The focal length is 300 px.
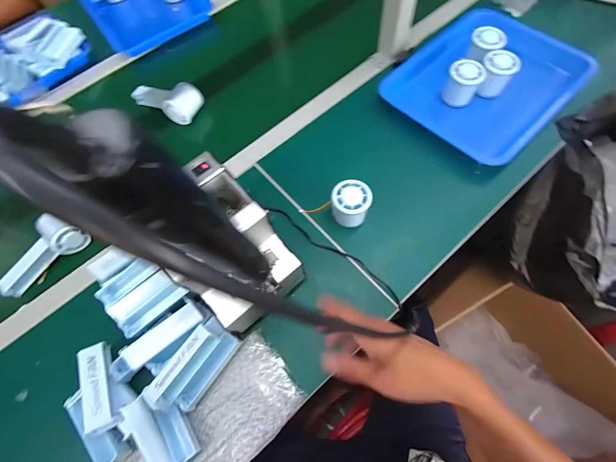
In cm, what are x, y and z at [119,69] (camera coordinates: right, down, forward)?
(-43.4, -37.1, 68.3)

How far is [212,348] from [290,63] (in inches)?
37.46

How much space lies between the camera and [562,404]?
0.857 metres

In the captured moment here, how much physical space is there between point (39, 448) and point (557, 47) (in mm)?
1074

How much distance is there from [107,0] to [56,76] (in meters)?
0.276

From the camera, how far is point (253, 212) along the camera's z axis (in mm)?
344

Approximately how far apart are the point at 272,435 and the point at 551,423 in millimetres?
945

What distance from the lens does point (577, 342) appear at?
2.477 ft

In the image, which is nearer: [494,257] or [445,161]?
[445,161]

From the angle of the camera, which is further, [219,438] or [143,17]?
[143,17]

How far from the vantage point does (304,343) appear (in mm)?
430

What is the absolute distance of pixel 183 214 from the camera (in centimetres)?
14.6

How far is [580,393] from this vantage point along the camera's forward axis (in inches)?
31.74

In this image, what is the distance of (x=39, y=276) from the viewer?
49.1 cm

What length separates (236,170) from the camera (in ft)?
1.770

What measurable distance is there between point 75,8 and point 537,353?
161.0cm

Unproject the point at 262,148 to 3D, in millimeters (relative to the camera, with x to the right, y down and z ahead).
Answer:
(-86, -156, 562)

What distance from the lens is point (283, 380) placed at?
0.403m

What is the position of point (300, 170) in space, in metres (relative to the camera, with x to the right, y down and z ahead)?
(-0.013, -0.110, 0.544)

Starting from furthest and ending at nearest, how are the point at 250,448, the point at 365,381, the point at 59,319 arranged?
the point at 59,319 → the point at 250,448 → the point at 365,381

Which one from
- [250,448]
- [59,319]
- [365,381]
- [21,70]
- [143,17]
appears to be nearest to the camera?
[365,381]

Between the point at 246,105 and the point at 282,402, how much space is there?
2.202 ft

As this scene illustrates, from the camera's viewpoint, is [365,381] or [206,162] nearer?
[365,381]
